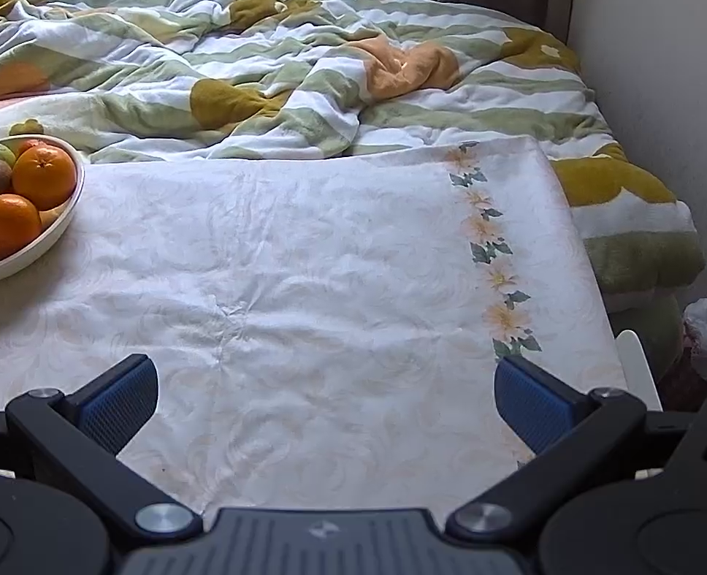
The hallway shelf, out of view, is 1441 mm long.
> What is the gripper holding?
The gripper isn't holding anything.
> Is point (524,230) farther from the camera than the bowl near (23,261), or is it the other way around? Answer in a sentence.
Point (524,230) is the more distant one.
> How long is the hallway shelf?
The hallway shelf is 1441 mm long.
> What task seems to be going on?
Possibly handling fruit
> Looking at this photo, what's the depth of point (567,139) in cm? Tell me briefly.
Maybe 87.2 centimetres.
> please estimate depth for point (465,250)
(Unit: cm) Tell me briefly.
About 44.2 centimetres.
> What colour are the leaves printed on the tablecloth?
The printed leaves are dark green.
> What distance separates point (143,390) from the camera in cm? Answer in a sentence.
It's about 11.9 centimetres away.
